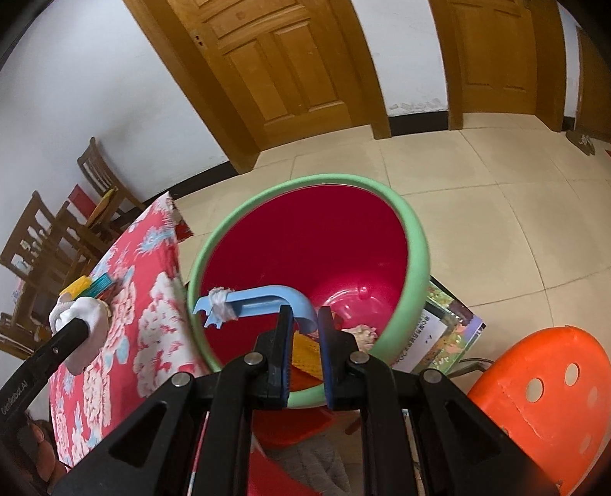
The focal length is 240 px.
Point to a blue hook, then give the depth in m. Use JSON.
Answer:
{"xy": [260, 301], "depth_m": 0.135}

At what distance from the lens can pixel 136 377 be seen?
0.564 ft

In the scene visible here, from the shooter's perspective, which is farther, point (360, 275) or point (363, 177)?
point (360, 275)

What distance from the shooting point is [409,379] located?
0.224 feet

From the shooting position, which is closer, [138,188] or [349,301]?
[349,301]

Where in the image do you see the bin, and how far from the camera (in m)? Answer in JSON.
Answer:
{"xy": [416, 247], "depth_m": 0.155}

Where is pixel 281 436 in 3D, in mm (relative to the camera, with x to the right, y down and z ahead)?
(-24, 188, 181)

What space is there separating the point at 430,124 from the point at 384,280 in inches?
44.74

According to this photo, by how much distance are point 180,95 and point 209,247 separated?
1.304 metres

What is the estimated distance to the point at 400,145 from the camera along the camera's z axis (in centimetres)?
109.0

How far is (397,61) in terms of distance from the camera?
804mm

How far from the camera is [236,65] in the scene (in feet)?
3.446

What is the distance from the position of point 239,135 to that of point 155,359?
147.5cm

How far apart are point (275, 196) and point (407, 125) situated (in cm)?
115.3

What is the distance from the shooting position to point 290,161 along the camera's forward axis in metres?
1.368

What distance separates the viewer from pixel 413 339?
0.346 metres

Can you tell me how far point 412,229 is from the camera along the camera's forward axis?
165 mm

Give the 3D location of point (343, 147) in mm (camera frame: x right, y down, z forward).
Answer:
(217, -574, 1254)

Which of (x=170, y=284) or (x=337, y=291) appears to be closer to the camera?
(x=170, y=284)
